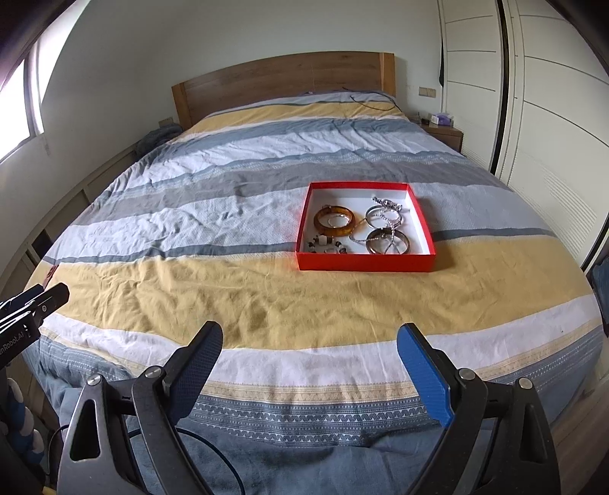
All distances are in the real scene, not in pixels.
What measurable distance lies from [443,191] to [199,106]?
199.5cm

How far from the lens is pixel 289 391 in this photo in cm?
21.1

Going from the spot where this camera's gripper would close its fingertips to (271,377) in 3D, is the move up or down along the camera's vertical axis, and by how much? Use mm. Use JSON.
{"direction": "down", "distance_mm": 88}

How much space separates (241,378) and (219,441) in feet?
0.262

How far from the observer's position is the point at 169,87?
1363 millimetres

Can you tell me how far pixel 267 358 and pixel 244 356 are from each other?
0.090ft

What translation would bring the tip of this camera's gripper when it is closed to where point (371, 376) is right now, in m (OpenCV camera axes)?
(0.062, 0.083, 0.085)

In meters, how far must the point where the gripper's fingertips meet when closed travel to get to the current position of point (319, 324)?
0.153

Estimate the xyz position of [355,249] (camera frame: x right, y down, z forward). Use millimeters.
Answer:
(72, -16, 369)

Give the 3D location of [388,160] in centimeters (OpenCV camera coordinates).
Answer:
(22.3, -28.3, 59.9)

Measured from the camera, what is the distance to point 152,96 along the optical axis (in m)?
1.380

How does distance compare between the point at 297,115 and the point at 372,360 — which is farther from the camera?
the point at 297,115

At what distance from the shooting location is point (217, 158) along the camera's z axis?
792 millimetres

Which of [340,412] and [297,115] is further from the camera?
[297,115]

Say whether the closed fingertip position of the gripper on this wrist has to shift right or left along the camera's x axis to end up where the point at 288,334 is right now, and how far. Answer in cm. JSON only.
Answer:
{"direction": "left", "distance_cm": 2.7}

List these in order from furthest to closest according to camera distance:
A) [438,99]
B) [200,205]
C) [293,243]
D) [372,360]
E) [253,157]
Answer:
[438,99] → [253,157] → [200,205] → [293,243] → [372,360]

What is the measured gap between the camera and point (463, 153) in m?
1.429

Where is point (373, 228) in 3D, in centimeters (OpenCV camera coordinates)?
(11.0, -5.4, 39.8)

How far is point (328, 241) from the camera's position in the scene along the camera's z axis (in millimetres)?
383

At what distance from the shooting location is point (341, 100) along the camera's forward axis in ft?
4.249

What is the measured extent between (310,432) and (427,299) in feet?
0.712

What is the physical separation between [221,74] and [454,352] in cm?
214.3

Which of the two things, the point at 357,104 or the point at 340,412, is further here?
the point at 357,104

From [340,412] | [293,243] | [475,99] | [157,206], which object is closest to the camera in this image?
[340,412]

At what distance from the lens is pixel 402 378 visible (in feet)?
0.679

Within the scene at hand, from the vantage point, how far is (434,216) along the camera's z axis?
0.401 m

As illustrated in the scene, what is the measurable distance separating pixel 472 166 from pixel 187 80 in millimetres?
2115
